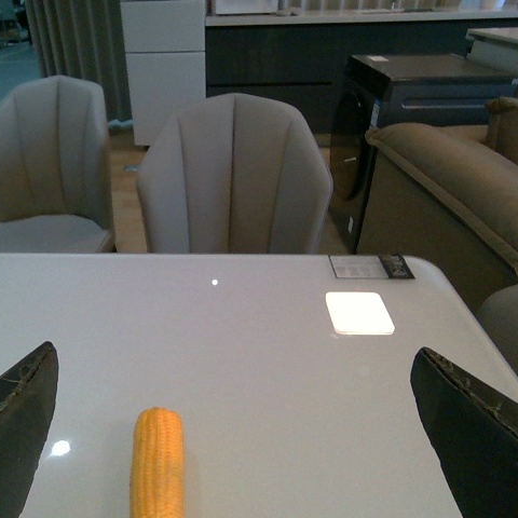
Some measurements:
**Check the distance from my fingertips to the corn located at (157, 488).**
That's about 32.8 cm.

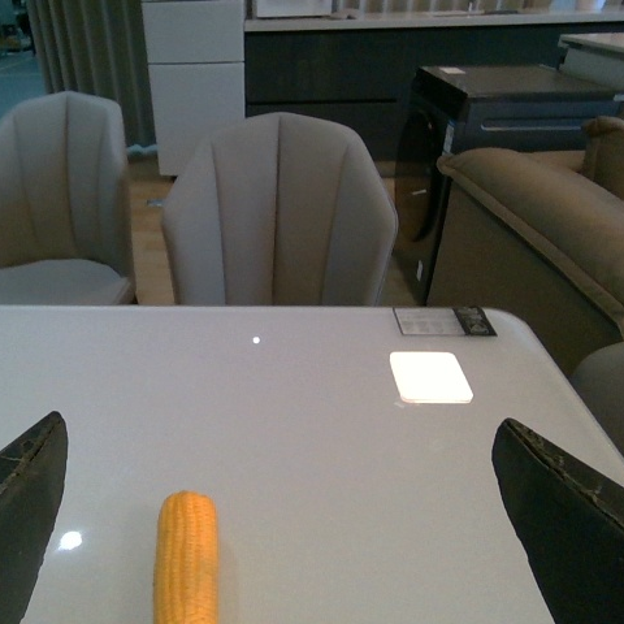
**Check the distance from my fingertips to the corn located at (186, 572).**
That's about 33.3 cm.

